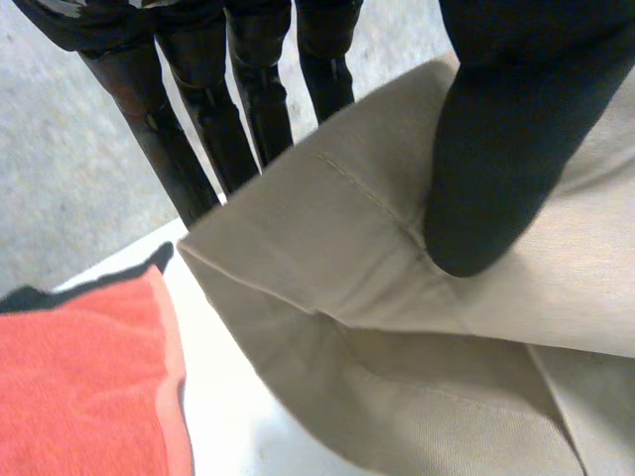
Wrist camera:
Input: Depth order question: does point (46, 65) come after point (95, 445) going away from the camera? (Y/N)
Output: Y
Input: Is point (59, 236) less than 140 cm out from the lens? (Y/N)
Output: Y
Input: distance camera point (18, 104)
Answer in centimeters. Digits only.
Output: 52.5
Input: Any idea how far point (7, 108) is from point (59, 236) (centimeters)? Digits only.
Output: 18.6
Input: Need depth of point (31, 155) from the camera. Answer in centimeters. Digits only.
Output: 54.6
